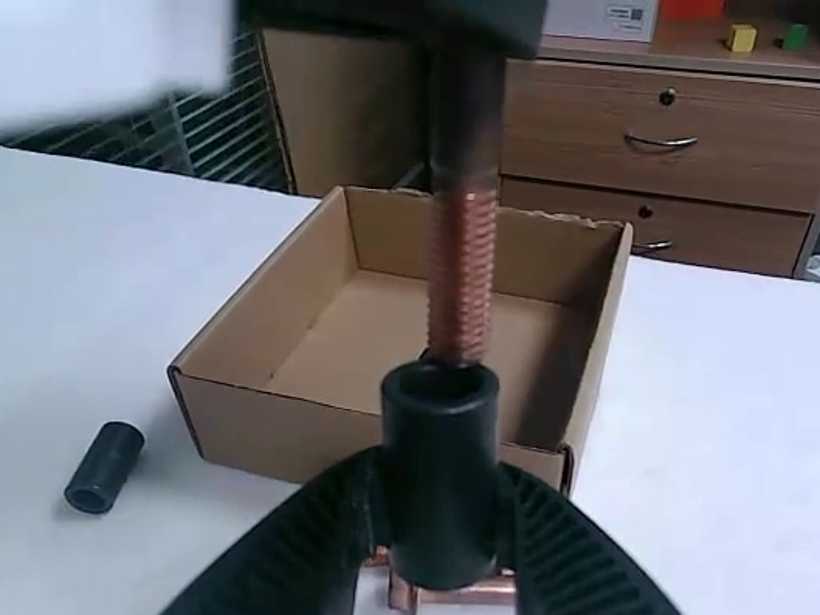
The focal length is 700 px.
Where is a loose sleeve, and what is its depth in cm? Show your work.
Position in the image: (104, 463)
Edge pixels: (80, 512), (130, 425)
Apparent size = √((130 − 80)² + (512 − 425)²) = 100 px
True size ≈ 3.9 cm
Depth = focal length × true size / apparent size = 700 × 3.9 / 100 = 27.3 cm
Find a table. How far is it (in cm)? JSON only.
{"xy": [774, 463], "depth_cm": 29.8}
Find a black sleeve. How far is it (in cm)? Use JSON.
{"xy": [442, 442], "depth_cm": 11.6}
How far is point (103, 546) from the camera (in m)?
0.262
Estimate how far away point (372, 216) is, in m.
0.394
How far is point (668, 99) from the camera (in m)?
1.160
